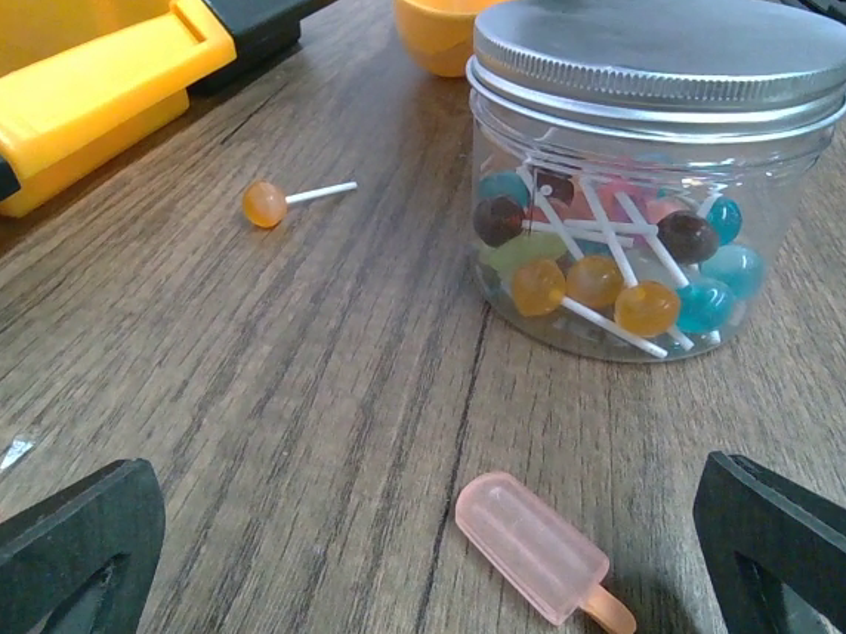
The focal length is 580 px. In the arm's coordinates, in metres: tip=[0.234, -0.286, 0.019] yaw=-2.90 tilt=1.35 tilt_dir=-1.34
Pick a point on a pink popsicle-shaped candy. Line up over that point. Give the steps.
Pink popsicle-shaped candy: pixel (530, 544)
Spot straight below the gripper: (427, 540)
Gap right in the image ≈ 0.018 m
Gap up in the image ≈ -0.001 m
Image right, in the arm's axes = (cos(yaw), sin(yaw)) = (cos(-2.90), sin(-2.90)) = (-0.971, -0.239)
Image up, in the arm's axes = (-sin(yaw), cos(yaw)) = (0.239, -0.971)
Move = gap right · image right + gap up · image up = 0.018 · (-0.971, -0.239) + (-0.001) · (0.239, -0.971) = (-0.018, -0.003) m
Target = tip + move = (0.234, -0.286) + (-0.018, -0.003) = (0.216, -0.289) m
Length of the move = √((-0.018)² + (-0.003)²) = 0.018 m
Lined up already (within 0.02 m)? 0.018 < 0.02, so yes
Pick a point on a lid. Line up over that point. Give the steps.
Lid: pixel (632, 58)
Spot straight below the gripper: (427, 540)
Gap right in the image ≈ 0.037 m
Gap up in the image ≈ 0.057 m
Image right, in the arm's axes = (cos(yaw), sin(yaw)) = (cos(-2.90), sin(-2.90)) = (-0.971, -0.239)
Image up, in the arm's axes = (-sin(yaw), cos(yaw)) = (0.239, -0.971)
Move = gap right · image right + gap up · image up = 0.037 · (-0.971, -0.239) + 0.057 · (0.239, -0.971) = (-0.022, -0.064) m
Target = tip + move = (0.234, -0.286) + (-0.022, -0.064) = (0.212, -0.350) m
Length of the move = √((-0.022)² + (-0.064)²) = 0.068 m
Lined up already (within 0.02 m)? 0.068 ≥ 0.02, so no
